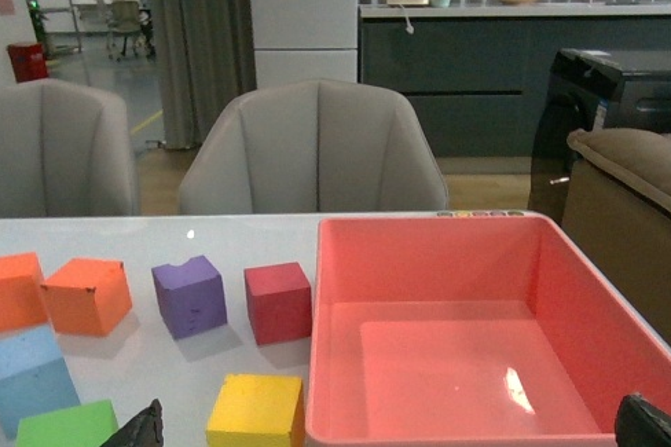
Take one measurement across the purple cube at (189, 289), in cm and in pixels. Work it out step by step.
Actual size ≈ 7.5 cm
Edge pixels: (183, 264), (200, 332)
Size in the image = sqrt((200 - 183)^2 + (332 - 264)^2) = 70 px
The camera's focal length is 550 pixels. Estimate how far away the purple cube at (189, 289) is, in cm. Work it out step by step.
Depth = focal length * actual size / size in the image = 550 * 7.5 / 70 = 58.9 cm
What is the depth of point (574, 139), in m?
1.66
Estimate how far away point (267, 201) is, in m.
1.08
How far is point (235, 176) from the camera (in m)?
1.04
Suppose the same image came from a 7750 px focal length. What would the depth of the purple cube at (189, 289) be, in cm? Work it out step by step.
Depth = focal length * actual size / size in the image = 7750 * 7.5 / 70 = 830.4 cm
